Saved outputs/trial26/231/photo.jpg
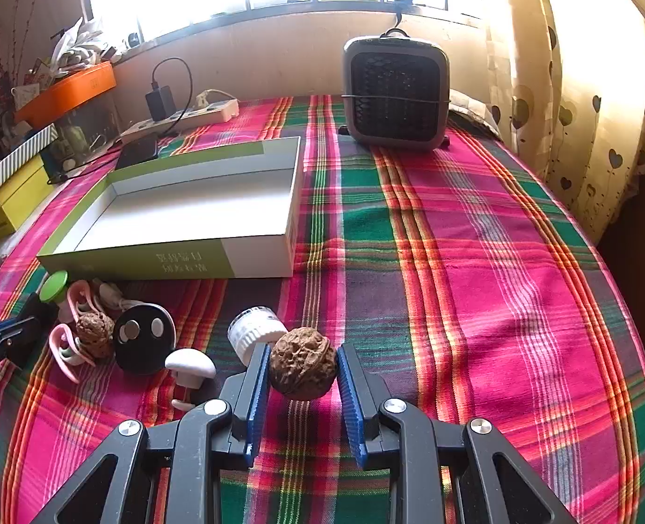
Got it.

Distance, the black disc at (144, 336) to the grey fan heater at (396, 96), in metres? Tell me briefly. Just about 0.309 metres.
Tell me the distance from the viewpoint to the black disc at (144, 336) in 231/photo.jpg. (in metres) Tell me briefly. About 0.133 metres from the camera.
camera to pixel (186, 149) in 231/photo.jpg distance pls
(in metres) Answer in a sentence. Its depth is about 0.363 metres.
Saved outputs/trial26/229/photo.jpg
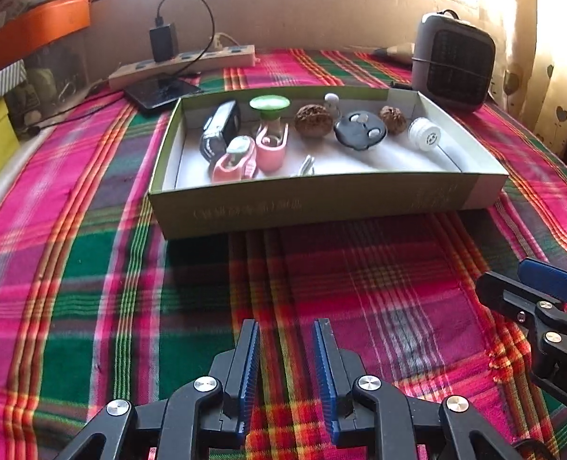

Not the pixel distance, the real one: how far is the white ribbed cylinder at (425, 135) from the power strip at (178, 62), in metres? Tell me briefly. Approximately 0.387 metres.
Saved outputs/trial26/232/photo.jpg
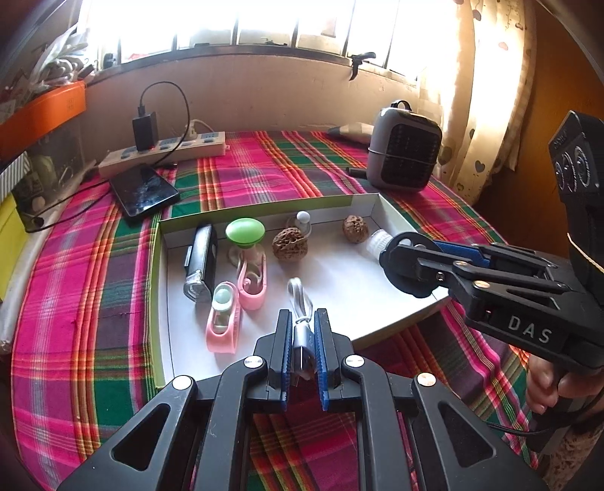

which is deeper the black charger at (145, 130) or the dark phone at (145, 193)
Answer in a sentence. The black charger is farther.
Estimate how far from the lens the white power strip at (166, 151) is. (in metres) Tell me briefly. 0.321 metres from the camera.
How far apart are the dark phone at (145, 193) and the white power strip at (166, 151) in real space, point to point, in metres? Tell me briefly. Straight line: 0.120 metres.
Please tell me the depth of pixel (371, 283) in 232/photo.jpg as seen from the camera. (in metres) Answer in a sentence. The camera is 0.208 metres from pixel (371, 283) in 232/photo.jpg.
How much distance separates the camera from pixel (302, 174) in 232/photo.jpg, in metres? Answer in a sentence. I'd say 0.342 metres.
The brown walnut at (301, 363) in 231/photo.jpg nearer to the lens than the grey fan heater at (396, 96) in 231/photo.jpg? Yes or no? yes
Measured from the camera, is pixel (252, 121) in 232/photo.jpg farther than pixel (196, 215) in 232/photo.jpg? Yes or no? yes
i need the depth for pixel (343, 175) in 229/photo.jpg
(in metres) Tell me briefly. Approximately 0.148 metres.
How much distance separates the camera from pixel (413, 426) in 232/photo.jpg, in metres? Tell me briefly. Maybe 0.055 metres.
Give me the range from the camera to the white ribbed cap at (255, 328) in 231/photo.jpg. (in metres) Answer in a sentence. Its depth is about 0.126 metres.
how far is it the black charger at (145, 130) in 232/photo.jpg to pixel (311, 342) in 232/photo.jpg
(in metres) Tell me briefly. Estimated: 0.425 metres.
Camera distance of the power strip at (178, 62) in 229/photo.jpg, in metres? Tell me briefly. Somewhere near 0.394 metres.
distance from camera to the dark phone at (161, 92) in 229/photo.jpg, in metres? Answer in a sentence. It's roughly 0.324 metres from the lens.
